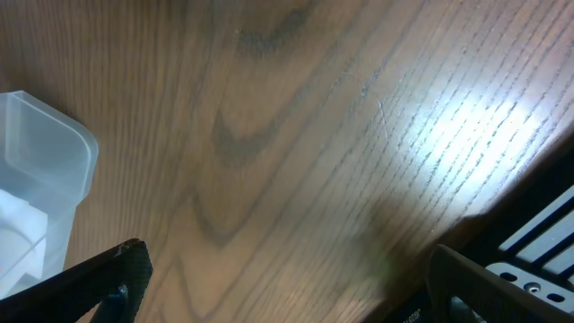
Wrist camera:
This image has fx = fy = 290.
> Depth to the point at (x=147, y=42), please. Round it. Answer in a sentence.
The camera is 7 inches from the point at (x=147, y=42).
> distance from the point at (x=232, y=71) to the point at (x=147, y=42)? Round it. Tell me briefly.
Around 2 inches.
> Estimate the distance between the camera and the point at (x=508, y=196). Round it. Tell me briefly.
About 7 inches from the camera.
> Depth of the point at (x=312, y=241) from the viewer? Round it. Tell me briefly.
Estimated at 9 inches.
